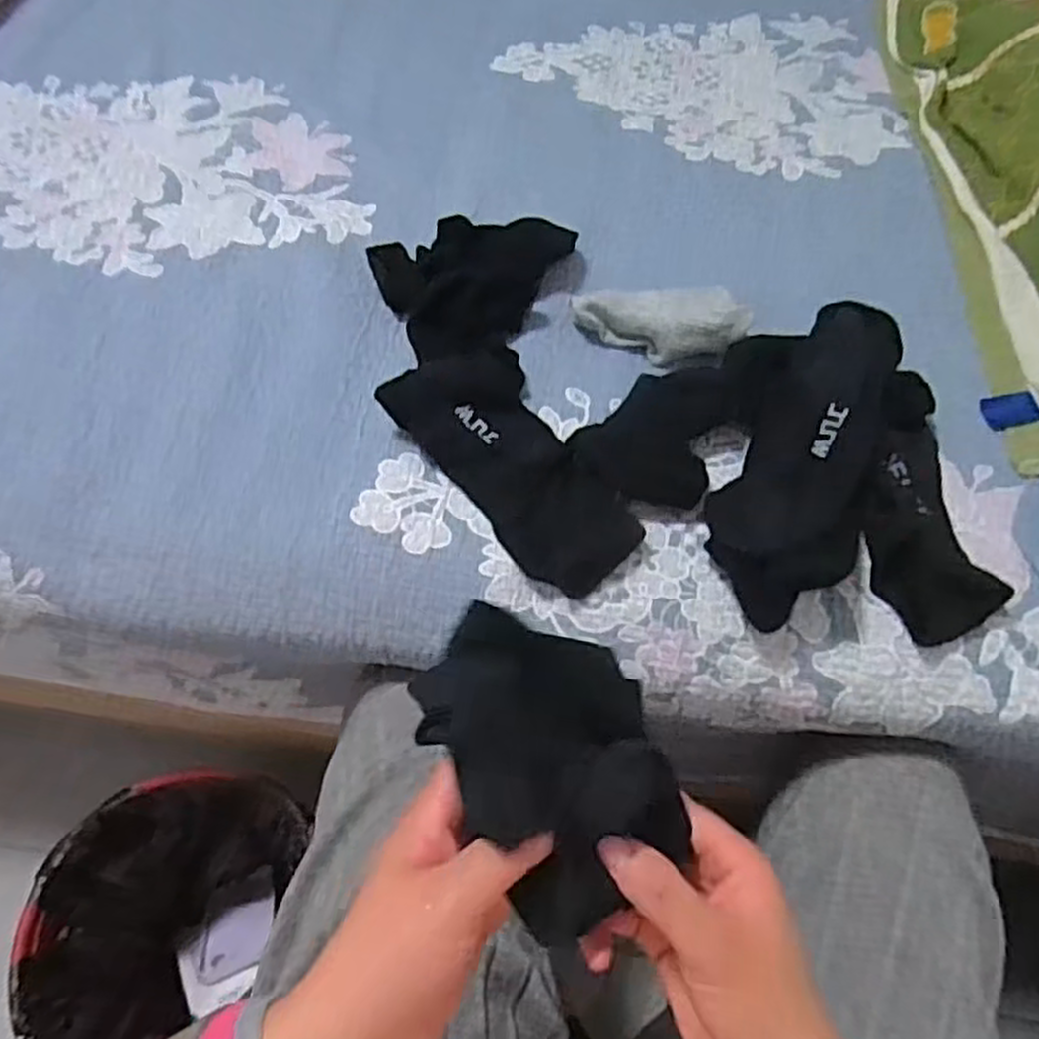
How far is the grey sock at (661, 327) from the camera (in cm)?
58.6
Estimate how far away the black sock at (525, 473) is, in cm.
52.8
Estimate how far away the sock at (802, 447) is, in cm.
51.2
